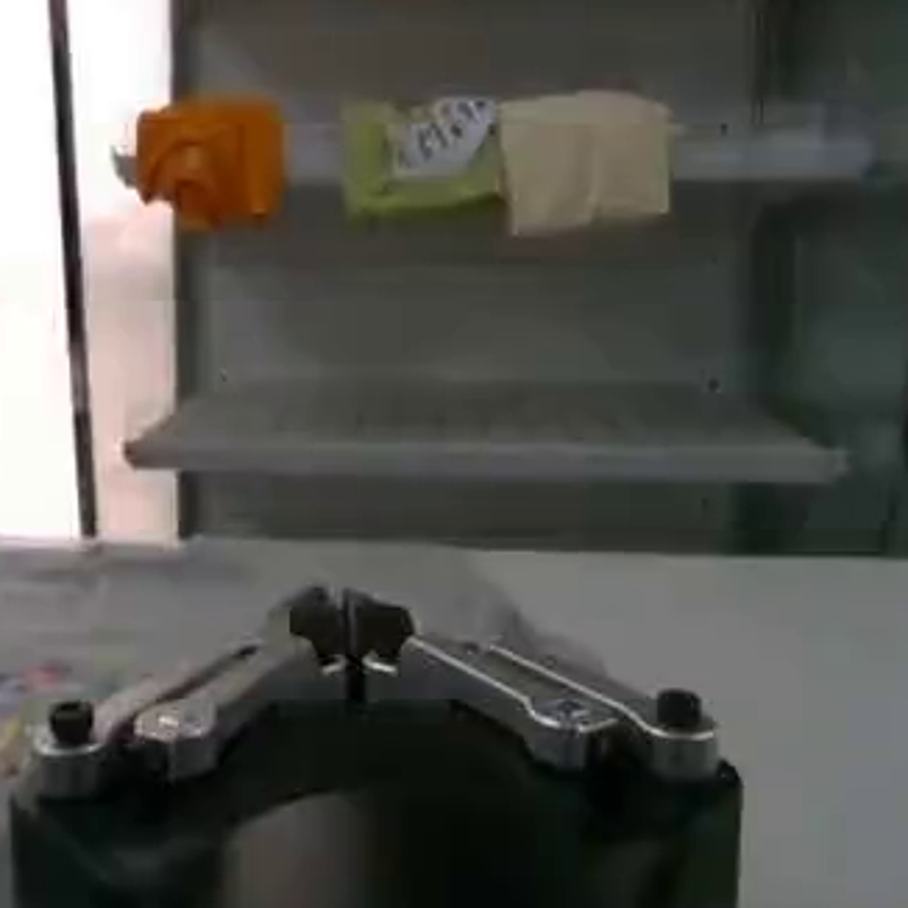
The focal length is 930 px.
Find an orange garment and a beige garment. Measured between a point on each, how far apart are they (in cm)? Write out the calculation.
Orange garment: at (210, 140), depth: about 111.4 cm
Beige garment: at (586, 140), depth: about 107.3 cm
Gap across the image: about 44.3 cm
Depth gap = 111.4 - 107.3 = 4.1 cm
Total distance = sqrt(gap across the image^2 + depth gap^2) = sqrt(44.3^2 + 4.1^2) = 44.5 cm
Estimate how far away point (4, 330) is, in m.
1.86
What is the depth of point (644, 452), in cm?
113.1
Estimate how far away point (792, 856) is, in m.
0.32
